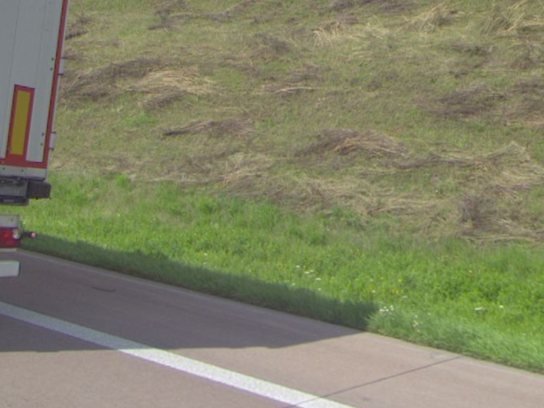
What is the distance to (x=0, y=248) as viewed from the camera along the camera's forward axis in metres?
5.71

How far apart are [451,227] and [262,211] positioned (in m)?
3.56

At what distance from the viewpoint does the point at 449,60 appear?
19.3m

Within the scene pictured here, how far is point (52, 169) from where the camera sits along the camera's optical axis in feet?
19.2

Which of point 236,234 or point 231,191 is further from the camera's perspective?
point 231,191

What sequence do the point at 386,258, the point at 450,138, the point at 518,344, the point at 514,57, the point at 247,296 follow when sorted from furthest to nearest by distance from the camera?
the point at 514,57 > the point at 450,138 > the point at 386,258 > the point at 247,296 > the point at 518,344

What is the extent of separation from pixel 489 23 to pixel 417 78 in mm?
3318

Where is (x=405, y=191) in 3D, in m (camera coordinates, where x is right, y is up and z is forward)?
(2.45, 0.22, 14.97)

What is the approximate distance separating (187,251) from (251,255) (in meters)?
1.03

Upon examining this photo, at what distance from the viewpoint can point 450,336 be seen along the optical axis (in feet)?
26.9

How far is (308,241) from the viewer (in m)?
14.2

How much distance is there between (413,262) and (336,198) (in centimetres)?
297

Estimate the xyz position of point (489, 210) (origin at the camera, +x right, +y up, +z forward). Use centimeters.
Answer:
(368, -10, 1378)

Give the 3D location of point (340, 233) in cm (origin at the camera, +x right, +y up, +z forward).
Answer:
(120, -49, 1427)

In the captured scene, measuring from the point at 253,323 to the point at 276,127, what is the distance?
10507mm

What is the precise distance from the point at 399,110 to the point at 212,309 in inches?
393

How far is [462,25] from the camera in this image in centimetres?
2095

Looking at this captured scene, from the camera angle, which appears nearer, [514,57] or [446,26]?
[514,57]

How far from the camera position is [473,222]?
44.9ft

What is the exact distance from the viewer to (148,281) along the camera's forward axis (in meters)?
10.2

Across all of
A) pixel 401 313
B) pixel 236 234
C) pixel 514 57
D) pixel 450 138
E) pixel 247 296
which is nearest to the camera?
pixel 401 313

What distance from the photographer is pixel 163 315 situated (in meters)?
8.11

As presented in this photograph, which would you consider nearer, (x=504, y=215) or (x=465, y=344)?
(x=465, y=344)
